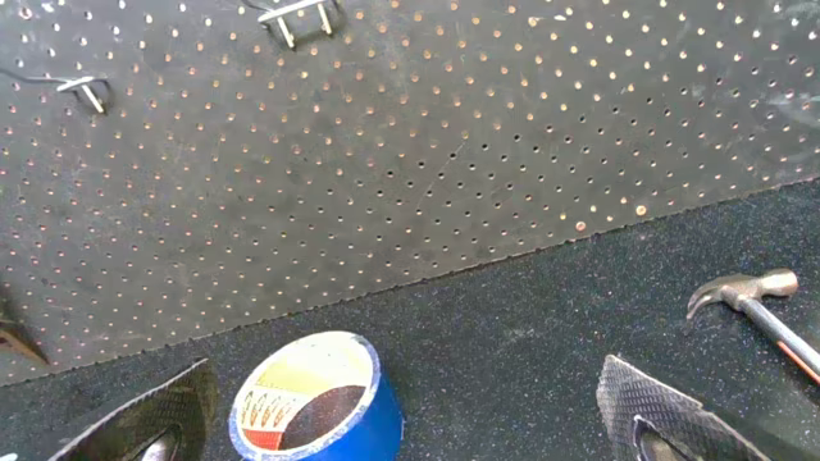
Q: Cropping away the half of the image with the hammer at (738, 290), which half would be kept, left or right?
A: left
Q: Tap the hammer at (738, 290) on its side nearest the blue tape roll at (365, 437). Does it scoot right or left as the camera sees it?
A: right
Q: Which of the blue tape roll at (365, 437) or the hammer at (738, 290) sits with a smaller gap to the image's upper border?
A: the hammer
